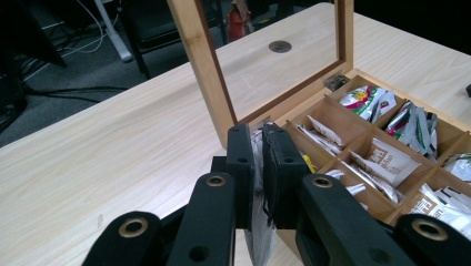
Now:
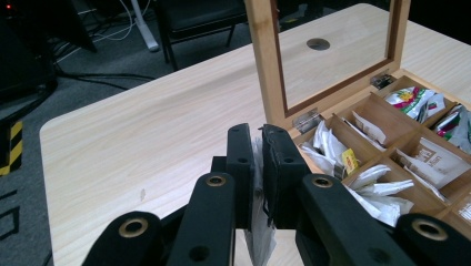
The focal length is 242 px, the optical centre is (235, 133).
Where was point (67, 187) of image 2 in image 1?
[17, 221]
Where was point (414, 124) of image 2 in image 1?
[367, 125]
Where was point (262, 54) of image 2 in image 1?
[200, 69]
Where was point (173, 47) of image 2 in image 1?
[145, 56]
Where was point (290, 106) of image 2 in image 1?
[242, 117]
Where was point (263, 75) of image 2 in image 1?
[205, 90]
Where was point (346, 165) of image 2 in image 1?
hidden
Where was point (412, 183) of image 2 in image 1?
[364, 186]
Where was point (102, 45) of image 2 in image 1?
[73, 59]
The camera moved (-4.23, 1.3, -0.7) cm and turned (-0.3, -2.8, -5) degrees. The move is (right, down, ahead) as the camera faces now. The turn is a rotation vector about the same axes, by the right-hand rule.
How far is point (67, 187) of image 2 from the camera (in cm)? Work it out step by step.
Match in image 1: (17, 221)
Lens distortion: small
Corrected for the turn = (17, 221) rotated by (0.3, 2.8, 5) degrees = (31, 198)
Shift in x = 31 - 67 = -36 px
Pixels from centre = 31 - 235 = -204 px
Depth = (focal length × move right - pixels from centre × move ahead) / shift = (242 × (-4.23) - (-204) × (-0.7)) / (-36) = (-1023.66 - 142.8) / (-36) = -1166.46 / (-36) = 32.4 cm
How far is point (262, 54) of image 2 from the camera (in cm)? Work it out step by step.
Match in image 1: (200, 69)
Lens distortion: small
Corrected for the turn = (200, 69) rotated by (0.3, 2.8, 5) degrees = (218, 66)
Shift in x = 218 - 262 = -44 px
Pixels from centre = 218 - 235 = -17 px
Depth = (focal length × move right - pixels from centre × move ahead) / shift = (242 × (-4.23) - (-17) × (-0.7)) / (-44) = (-1023.66 - 11.9) / (-44) = -1035.56 / (-44) = 23.5 cm
